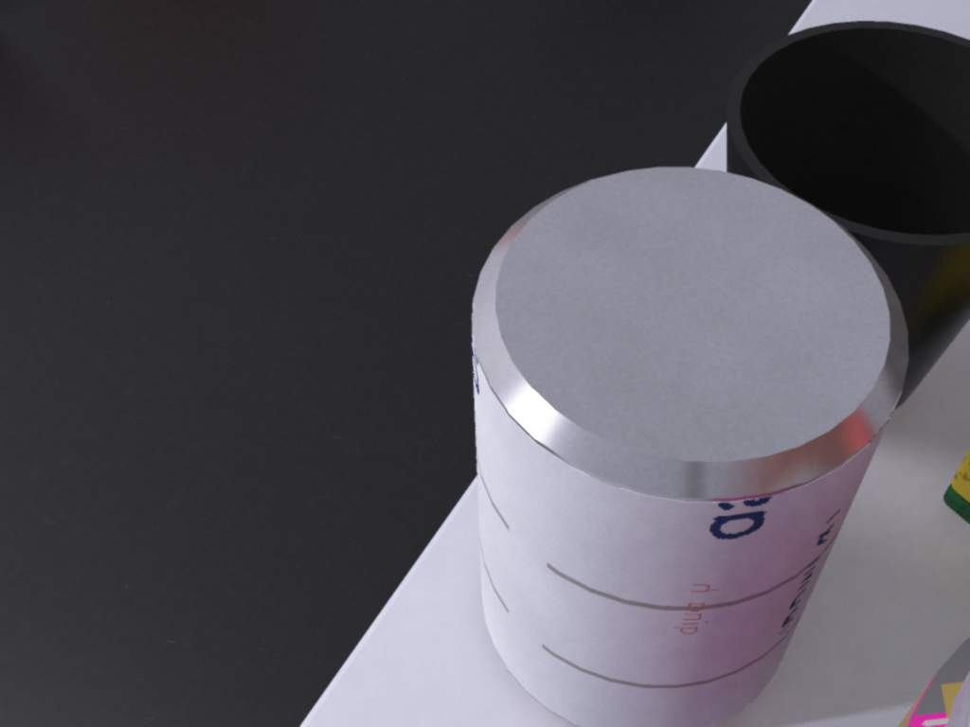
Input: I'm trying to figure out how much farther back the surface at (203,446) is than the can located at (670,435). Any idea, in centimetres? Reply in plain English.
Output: 105.7 cm farther.
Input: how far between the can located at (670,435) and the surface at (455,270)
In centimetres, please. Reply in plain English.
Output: Somewhere around 121.9 cm.
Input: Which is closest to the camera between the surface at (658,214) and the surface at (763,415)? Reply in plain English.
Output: The nearer one is the surface at (763,415).
